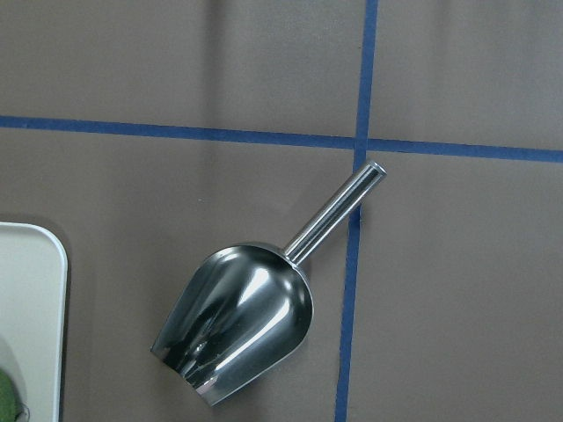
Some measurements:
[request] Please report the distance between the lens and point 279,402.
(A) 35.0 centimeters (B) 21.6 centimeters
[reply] A
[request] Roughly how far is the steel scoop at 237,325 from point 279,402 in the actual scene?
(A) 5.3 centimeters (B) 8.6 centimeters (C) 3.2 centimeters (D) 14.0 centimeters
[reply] B
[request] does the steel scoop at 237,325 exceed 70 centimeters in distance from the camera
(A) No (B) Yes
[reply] A
